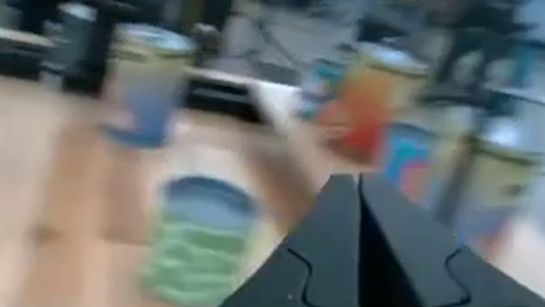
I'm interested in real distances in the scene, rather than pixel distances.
Query: distance the spot at <251, 292> and the spot at <507, 202>
Round it.
Result: About 12 in, straight-line.
Query: Using depth, how far is the spot at <230, 113> from the spot at <6, 62>? Round it.
Result: Around 10 in.
Query: Estimate depth: the spot at <6, 62>. Round it.
Result: Looks like 24 in.
Query: Determine the distance from the spot at <231, 133> to the spot at <533, 262>. Round it.
Result: About 14 in apart.
Query: Need depth of the spot at <231, 133> from the camera. Round it.
Result: It's roughly 26 in from the lens.
Query: What is the depth value of the spot at <533, 262>? Round it.
Result: About 17 in from the camera.
Query: Is the spot at <507, 202> or the spot at <251, 292> the nearer one?
Result: The spot at <251, 292> sits closer.
